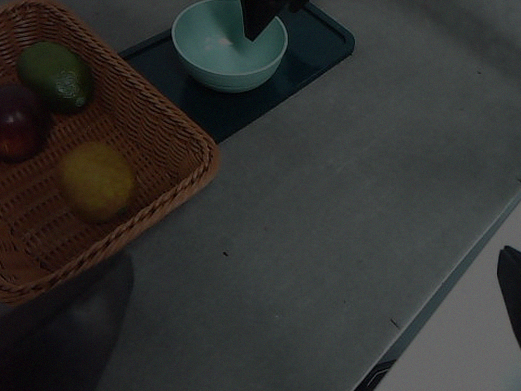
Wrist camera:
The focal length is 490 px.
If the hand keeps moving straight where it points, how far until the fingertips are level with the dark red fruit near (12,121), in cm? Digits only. 29
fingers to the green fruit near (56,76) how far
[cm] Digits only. 42
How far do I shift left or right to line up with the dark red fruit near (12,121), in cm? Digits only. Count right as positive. -26
